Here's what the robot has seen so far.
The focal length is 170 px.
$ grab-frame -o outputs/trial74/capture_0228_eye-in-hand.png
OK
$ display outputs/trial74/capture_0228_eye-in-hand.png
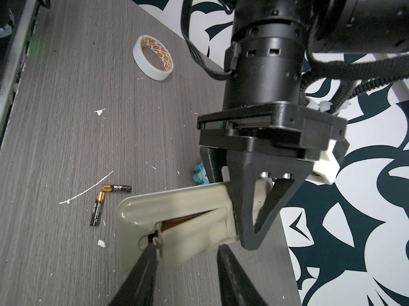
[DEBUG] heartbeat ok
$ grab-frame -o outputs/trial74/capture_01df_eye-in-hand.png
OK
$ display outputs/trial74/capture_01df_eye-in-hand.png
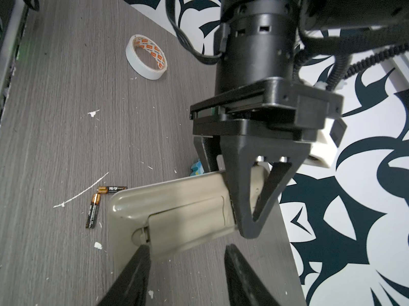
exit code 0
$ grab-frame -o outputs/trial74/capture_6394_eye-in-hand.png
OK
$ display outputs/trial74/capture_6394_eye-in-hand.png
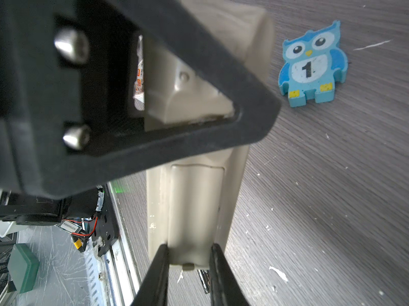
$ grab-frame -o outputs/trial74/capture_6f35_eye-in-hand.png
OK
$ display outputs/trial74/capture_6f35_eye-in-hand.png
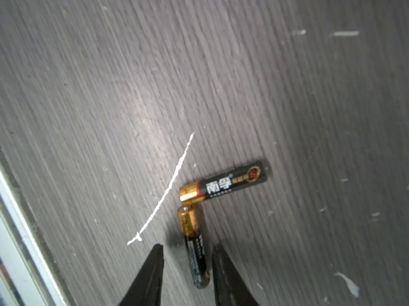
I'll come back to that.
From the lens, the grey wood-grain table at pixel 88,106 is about 9.4 cm away.
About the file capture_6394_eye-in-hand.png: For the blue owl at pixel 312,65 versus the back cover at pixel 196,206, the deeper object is the blue owl.
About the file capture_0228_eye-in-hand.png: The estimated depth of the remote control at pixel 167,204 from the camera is 11.4 cm.
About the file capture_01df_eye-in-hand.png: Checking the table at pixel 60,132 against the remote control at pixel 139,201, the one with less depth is the remote control.
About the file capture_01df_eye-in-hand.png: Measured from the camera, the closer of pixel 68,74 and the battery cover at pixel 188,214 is the battery cover at pixel 188,214.
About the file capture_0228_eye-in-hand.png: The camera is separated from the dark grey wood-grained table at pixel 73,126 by 24.1 cm.
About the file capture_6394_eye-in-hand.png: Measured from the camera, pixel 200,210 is 8.2 cm away.
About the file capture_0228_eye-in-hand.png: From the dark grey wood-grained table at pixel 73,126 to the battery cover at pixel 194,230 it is 24.1 cm.
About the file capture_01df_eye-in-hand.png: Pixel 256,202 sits 14.5 cm from the camera.
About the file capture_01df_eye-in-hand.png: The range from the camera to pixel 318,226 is 59.0 cm.
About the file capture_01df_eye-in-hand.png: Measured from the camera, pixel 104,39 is 33.9 cm away.
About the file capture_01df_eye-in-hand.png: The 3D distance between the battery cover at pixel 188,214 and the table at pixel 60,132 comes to 23.9 cm.
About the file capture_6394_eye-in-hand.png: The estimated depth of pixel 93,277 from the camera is 29.7 cm.
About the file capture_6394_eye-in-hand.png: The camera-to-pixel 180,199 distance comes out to 7.8 cm.
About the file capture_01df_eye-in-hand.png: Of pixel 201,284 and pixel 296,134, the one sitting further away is pixel 201,284.
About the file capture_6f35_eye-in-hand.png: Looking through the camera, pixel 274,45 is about 8.1 cm away.
